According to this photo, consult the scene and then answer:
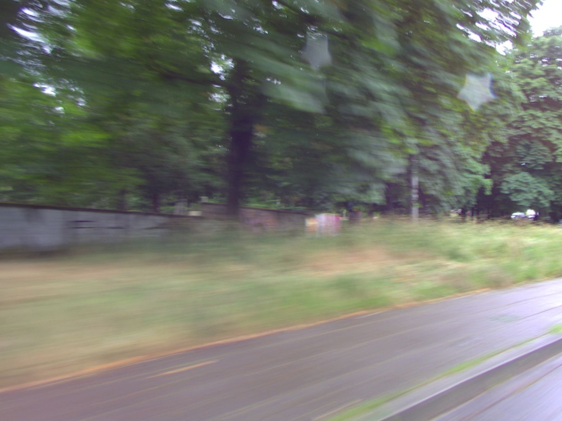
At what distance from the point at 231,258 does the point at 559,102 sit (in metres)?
37.3

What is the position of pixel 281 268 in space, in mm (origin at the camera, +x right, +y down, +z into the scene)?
(18, 916, 6835)

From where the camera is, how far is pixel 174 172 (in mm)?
26516

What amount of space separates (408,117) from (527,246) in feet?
13.0

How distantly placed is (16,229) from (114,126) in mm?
7560

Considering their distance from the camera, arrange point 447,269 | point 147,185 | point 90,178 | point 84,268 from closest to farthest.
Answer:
point 84,268, point 447,269, point 90,178, point 147,185

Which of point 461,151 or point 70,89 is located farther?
point 461,151

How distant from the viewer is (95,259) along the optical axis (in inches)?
267

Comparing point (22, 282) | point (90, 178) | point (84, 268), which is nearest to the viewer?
point (22, 282)

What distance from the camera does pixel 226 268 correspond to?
6248 millimetres

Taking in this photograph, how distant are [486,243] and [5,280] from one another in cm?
953

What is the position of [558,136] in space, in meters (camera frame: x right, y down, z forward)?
(22.14, -5.64, 31.59)

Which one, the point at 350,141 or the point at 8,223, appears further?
the point at 8,223

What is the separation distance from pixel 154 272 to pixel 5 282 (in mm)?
1701

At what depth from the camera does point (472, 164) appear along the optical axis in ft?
93.1

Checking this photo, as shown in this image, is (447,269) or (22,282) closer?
(22,282)

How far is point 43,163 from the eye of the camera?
14005 millimetres

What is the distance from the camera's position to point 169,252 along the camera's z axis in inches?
269

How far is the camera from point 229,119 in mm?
11822

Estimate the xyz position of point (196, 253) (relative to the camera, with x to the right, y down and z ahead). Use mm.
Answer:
(-1384, 684, 6886)

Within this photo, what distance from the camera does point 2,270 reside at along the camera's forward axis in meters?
5.06

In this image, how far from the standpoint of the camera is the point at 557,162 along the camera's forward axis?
32.8m

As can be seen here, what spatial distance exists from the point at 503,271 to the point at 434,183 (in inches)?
410
